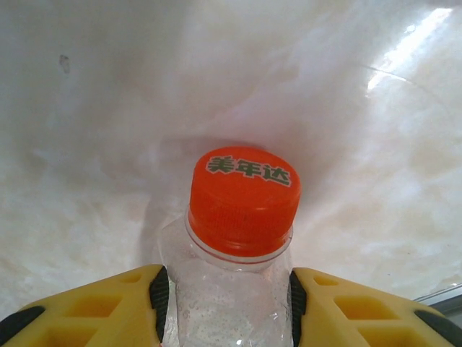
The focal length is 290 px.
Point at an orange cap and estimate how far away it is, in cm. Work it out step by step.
Pixel: (244, 188)
Edge pixels: (190, 193), (295, 210)
Span in the image = √((295 - 190)² + (210 - 193)²) = 106 px
Real span ≈ 2.6 cm
Depth = focal length × real span / span in the image = 290 × 2.6 / 106 = 7.1 cm
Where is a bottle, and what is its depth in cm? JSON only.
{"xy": [225, 256], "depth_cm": 7.2}
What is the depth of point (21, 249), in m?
0.166
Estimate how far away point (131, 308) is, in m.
0.064
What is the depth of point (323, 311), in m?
0.065
